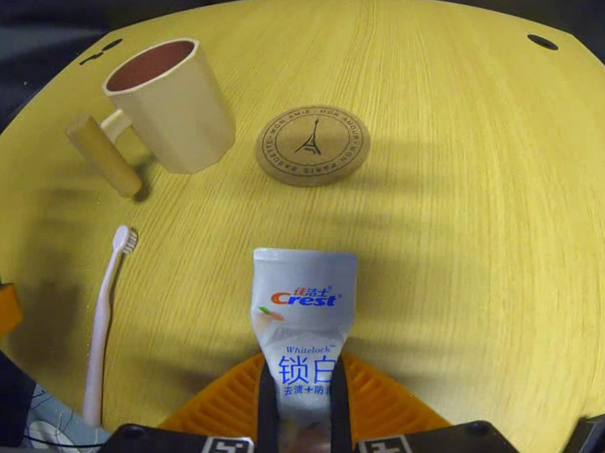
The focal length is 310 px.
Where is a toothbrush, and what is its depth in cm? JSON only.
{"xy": [126, 236], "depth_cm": 22.9}
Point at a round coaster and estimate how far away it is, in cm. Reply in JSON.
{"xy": [313, 144], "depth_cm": 25.5}
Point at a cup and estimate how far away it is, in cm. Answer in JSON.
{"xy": [160, 88], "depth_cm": 18.4}
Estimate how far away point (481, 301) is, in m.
0.168
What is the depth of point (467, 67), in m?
0.282
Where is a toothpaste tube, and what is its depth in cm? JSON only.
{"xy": [304, 278], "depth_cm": 14.2}
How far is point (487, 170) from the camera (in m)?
0.213
